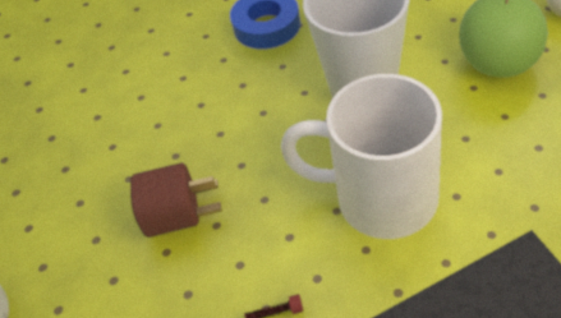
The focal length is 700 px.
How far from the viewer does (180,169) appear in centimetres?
51.4

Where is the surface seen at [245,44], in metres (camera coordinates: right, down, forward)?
(-0.032, -0.107, 0.647)

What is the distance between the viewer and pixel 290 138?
479mm

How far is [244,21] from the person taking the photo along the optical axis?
64.3 cm

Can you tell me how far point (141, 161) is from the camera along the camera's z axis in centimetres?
58.0

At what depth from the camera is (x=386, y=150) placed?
0.534 metres

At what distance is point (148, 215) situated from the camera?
50.3 cm

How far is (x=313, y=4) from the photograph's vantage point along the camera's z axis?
1.770 feet

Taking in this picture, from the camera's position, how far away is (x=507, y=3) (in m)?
0.536

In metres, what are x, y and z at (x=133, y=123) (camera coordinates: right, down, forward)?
(-0.124, -0.031, 0.609)

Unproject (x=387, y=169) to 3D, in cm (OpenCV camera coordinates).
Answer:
(6.8, 0.6, 43.5)

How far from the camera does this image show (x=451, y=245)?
0.487 m
